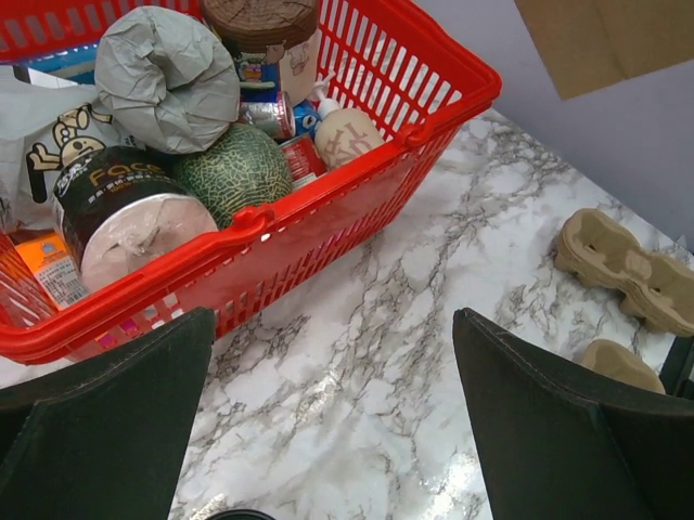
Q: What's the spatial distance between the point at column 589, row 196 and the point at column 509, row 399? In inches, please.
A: 29.3 inches
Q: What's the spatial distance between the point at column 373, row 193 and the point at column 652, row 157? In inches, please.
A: 22.2 inches
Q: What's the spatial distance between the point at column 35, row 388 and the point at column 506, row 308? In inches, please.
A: 22.0 inches
